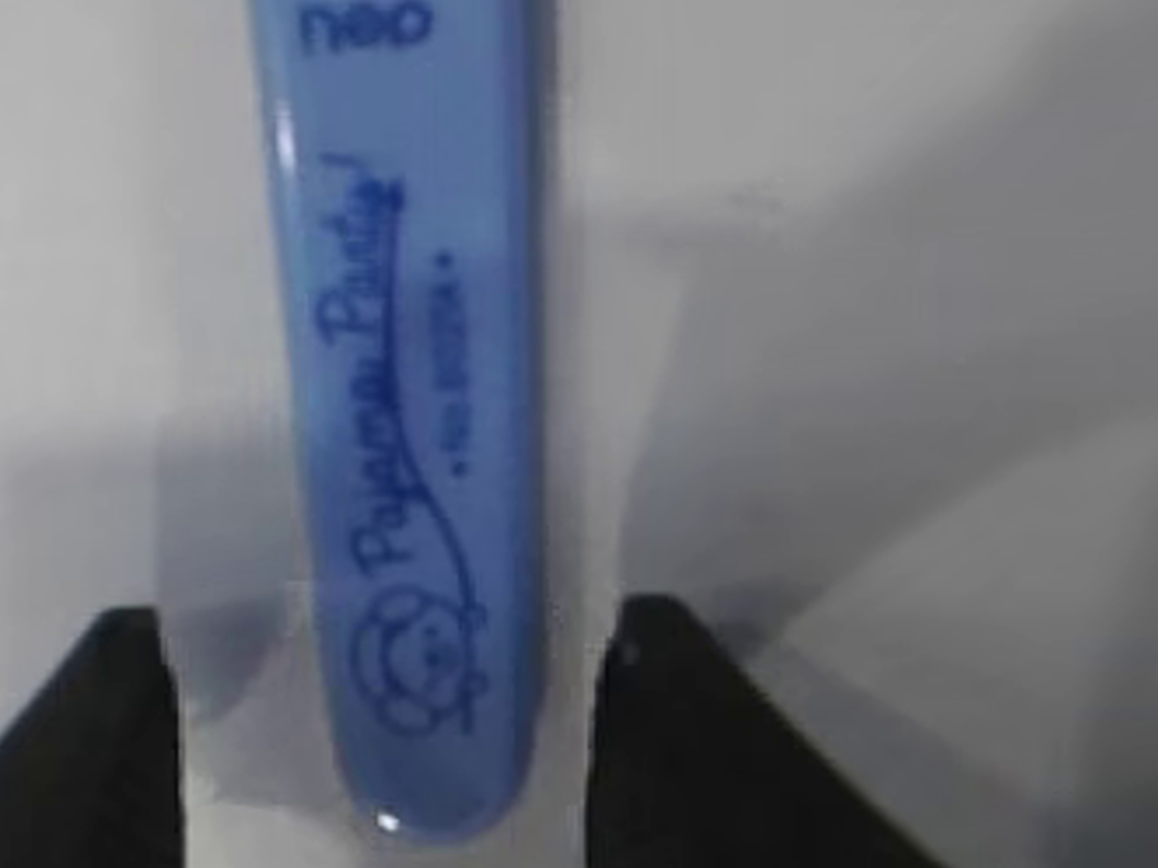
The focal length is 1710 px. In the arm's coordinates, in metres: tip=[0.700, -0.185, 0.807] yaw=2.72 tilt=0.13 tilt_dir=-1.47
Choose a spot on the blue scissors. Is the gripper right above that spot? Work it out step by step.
Blue scissors: at (397, 393)
Where the gripper would land: (380, 645)
Offset right in the image ≈ 0.001 m
Offset up in the image ≈ 0.018 m
Image right, in the arm's axes = (cos(yaw), sin(yaw)) = (cos(2.72), sin(2.72)) = (-0.912, 0.409)
Image up, in the arm's axes = (-sin(yaw), cos(yaw)) = (-0.409, -0.912)
Move = offset right * image right + offset up * image up = 0.001 * (-0.912, 0.409) + 0.018 * (-0.409, -0.912) = (-0.008, -0.016) m
Target = tip + move = (0.700, -0.185) + (-0.008, -0.016) = (0.692, -0.201) m
Length of the move = sqrt((-0.008)^2 + (-0.016)^2) = 0.018 m
Lined up (within 0.02 m)? 0.018 < 0.02, so yes
